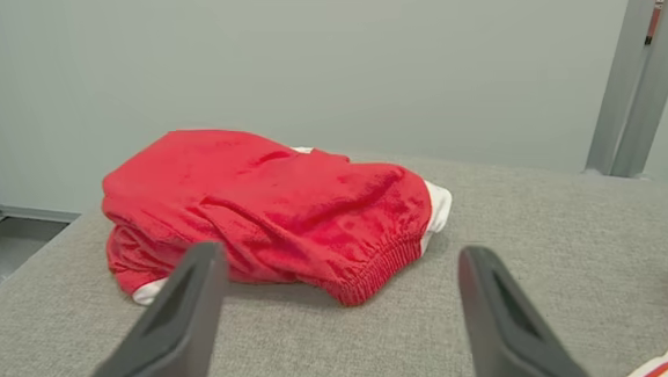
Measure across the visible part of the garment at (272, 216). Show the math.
True span: about 19.1 cm
Endpoints: (107, 216), (446, 218)
Span in pixels = sqrt((446 - 107)^2 + (218 - 216)^2) = 339 px
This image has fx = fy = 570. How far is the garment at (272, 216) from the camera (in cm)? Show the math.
Distance = focal length * true span / span in pixels = 570 * 19.1 / 339 = 32.1 cm
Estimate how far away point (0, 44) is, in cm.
83.1
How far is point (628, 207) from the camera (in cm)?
40.2
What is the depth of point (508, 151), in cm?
77.4
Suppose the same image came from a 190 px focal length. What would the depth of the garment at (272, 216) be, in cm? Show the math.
Distance = focal length * true span / span in pixels = 190 * 19.1 / 339 = 10.7 cm
